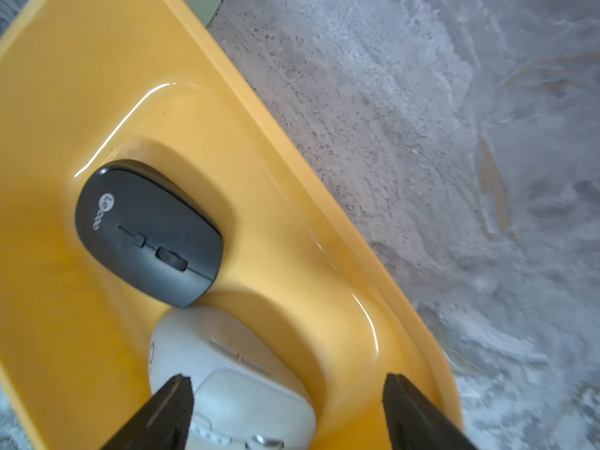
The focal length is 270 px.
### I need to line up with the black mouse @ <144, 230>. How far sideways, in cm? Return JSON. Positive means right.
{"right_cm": -7.9}

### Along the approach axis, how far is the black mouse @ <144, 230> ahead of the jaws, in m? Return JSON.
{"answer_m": 0.066}

